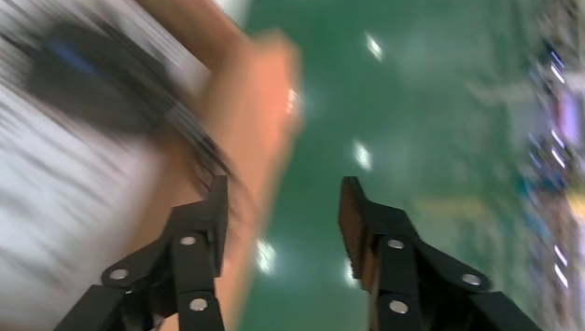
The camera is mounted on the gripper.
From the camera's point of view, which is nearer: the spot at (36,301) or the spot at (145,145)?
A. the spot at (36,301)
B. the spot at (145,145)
A.

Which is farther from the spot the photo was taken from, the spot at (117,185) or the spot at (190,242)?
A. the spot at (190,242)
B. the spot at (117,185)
B.

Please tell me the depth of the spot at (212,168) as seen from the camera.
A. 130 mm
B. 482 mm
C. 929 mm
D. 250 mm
D.

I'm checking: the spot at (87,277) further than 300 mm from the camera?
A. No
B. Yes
A.

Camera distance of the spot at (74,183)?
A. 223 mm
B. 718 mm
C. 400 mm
A.

